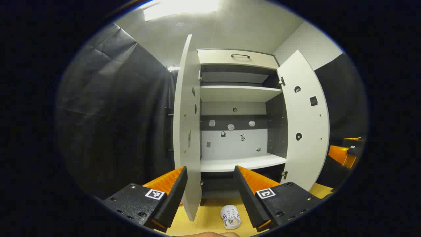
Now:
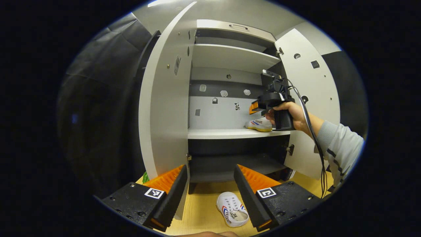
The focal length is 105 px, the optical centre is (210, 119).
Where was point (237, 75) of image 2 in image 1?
[242, 107]
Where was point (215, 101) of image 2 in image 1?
[223, 134]
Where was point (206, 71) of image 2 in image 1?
[214, 106]
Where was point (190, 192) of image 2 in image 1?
[201, 204]
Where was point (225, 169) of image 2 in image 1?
[231, 189]
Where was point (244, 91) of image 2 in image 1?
[249, 123]
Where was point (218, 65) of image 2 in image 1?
[225, 100]
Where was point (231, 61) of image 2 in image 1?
[235, 96]
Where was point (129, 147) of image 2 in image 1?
[150, 169]
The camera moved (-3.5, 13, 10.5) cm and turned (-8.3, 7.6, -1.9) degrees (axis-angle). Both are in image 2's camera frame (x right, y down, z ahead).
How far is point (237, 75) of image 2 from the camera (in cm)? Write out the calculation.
Match in image 1: (242, 107)
Lens distortion: too large to triangulate
Depth ~ 59.8 cm
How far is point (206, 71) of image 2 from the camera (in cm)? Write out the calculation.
Match in image 1: (214, 106)
Lens distortion: too large to triangulate
Depth ~ 57.4 cm
